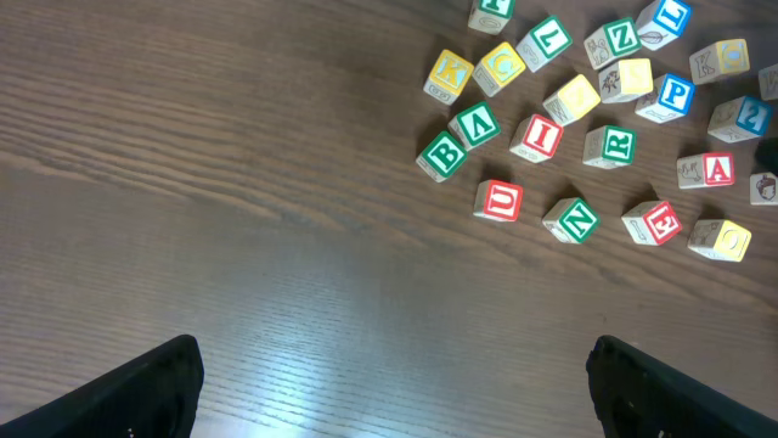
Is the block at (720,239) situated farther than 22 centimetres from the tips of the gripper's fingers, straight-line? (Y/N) Y
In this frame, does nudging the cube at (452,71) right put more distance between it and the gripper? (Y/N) Y
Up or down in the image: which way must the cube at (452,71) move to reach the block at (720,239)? down
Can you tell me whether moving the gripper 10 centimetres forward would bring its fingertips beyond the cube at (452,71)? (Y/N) N
